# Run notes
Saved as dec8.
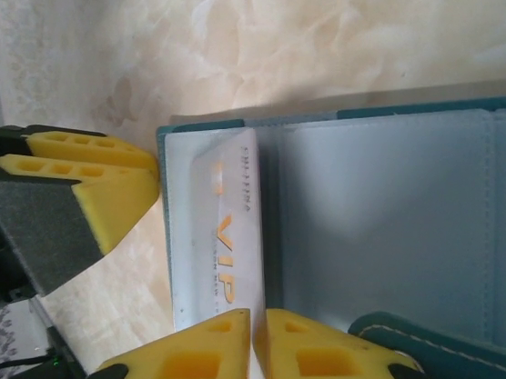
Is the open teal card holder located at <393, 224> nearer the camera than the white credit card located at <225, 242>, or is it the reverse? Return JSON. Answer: {"value": "open teal card holder"}
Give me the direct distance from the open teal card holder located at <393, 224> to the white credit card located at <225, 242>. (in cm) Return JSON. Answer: {"value_cm": 5.4}
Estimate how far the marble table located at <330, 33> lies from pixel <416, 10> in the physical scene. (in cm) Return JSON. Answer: {"value_cm": 2.4}
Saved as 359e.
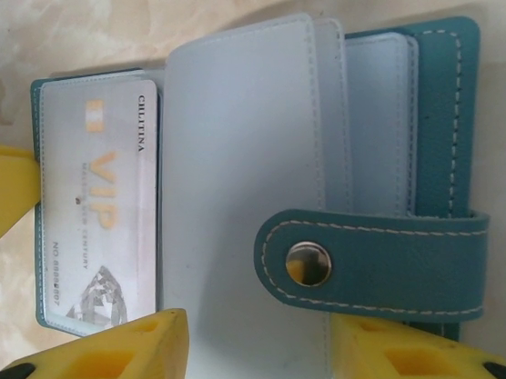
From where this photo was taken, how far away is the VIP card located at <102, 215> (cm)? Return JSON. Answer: {"value_cm": 12.6}
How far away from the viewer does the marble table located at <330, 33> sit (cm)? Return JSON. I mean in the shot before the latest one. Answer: {"value_cm": 9.9}
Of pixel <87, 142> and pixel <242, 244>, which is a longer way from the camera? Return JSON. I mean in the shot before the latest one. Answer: {"value": "pixel <87, 142>"}
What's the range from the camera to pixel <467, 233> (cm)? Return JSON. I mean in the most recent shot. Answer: {"value_cm": 6.8}
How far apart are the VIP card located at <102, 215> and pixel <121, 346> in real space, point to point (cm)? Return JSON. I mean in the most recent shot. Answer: {"value_cm": 6.5}
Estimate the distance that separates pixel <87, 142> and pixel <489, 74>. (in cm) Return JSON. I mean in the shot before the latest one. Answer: {"value_cm": 17.4}
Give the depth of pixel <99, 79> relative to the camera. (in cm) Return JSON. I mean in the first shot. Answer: {"value_cm": 23.6}
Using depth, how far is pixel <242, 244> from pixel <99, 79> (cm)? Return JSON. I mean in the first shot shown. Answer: {"value_cm": 18.5}
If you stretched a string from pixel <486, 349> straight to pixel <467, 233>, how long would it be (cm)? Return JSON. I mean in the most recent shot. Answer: {"value_cm": 3.4}
